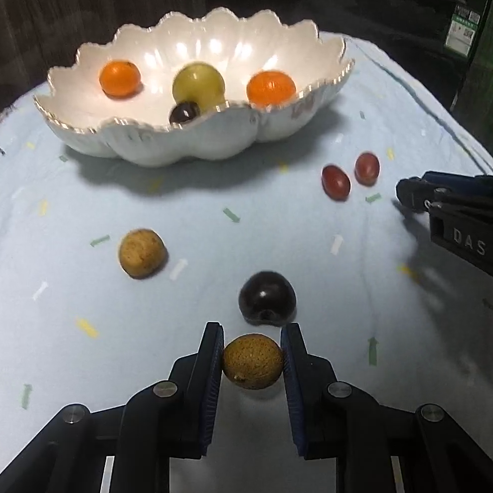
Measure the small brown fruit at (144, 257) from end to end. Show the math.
Real size ≈ 2.7 cm
Edge pixels: (128, 233), (154, 272)
Size in the image = √((154 − 128)² + (272 − 233)²) = 47 px
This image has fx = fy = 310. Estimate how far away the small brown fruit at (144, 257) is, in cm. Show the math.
Depth = focal length × real size ÷ size in the image = 310 × 2.7 ÷ 47 = 17.8 cm
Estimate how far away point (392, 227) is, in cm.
19.4
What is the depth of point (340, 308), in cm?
16.3
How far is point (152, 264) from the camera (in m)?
0.17
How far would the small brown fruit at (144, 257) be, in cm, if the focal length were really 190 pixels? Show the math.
Depth = focal length × real size ÷ size in the image = 190 × 2.7 ÷ 47 = 10.9 cm
